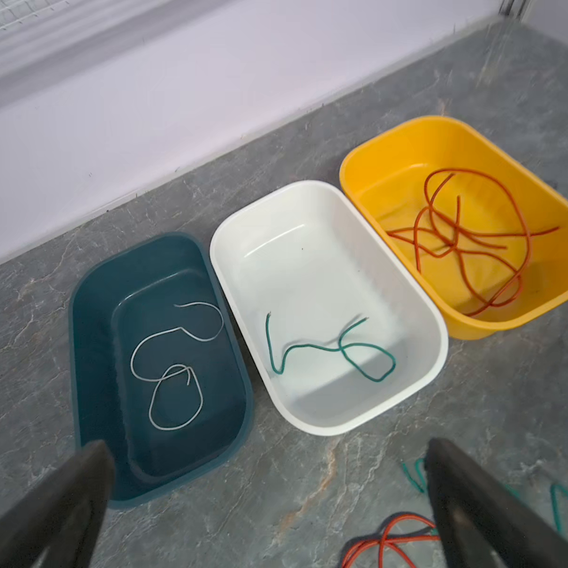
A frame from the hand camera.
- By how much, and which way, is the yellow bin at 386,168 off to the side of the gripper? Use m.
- right 0.171 m
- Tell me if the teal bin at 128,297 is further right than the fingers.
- no
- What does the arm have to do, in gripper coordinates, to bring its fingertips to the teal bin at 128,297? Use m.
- left 0.170 m / down 0.119 m / forward 0.305 m
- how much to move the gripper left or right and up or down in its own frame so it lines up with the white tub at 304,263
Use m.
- right 0.059 m / down 0.075 m
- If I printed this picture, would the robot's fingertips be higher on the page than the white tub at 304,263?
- no
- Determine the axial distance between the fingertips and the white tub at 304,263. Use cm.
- 30.5 cm
